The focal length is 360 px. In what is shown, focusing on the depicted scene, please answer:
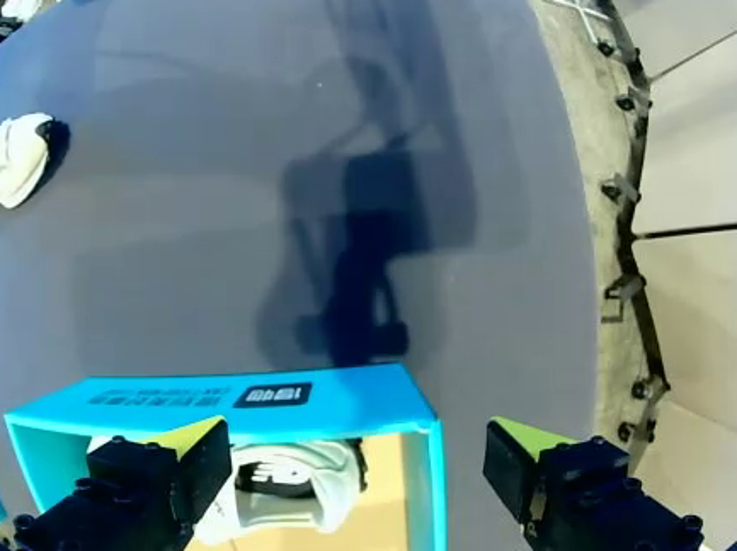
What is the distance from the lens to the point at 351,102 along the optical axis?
1.106 feet

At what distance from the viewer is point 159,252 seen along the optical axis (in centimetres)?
32.4

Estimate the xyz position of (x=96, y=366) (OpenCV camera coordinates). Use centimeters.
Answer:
(-31.2, 10.2, 31.7)

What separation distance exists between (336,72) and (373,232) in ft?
0.58

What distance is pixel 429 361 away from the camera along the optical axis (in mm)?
339

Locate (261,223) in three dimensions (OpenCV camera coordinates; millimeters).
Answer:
(-102, -50, 331)

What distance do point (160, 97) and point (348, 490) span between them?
0.43 meters

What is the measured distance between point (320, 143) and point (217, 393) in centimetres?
25.0

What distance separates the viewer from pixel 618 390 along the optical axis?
118.8 cm

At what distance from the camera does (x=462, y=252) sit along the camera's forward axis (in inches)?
13.47

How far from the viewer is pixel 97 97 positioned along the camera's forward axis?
0.32 metres

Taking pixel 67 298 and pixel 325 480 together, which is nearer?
pixel 325 480

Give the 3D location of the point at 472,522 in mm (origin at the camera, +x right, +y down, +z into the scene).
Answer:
(126, 294, 343)

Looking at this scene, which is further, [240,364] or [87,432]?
[240,364]

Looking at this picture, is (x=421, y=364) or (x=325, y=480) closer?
(x=325, y=480)

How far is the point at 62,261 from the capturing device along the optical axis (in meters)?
0.32

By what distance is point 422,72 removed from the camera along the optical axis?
34.2 cm

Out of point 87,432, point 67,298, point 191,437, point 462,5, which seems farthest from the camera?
point 462,5

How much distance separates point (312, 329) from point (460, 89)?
29.5 centimetres

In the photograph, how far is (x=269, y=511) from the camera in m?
0.24

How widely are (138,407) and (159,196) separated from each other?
0.699ft

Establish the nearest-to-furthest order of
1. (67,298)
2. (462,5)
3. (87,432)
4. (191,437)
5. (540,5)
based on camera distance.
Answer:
1. (191,437)
2. (87,432)
3. (67,298)
4. (462,5)
5. (540,5)

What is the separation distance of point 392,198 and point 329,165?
0.224 feet
